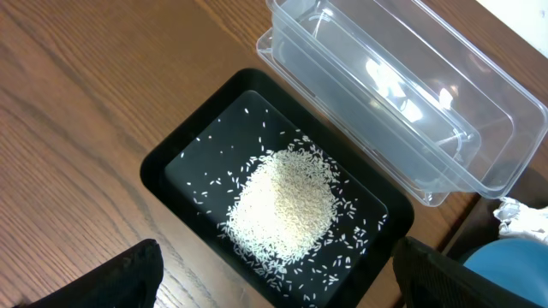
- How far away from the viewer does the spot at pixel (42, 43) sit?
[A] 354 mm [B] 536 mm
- [A] 354 mm
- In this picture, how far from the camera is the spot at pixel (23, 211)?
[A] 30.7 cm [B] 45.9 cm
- [A] 30.7 cm
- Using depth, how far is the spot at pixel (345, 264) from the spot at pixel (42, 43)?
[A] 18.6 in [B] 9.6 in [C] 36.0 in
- [A] 18.6 in
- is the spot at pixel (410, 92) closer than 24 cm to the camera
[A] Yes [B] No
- [B] No
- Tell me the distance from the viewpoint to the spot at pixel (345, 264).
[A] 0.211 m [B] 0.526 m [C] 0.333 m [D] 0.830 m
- [C] 0.333 m
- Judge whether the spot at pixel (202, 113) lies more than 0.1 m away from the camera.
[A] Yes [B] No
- [A] Yes
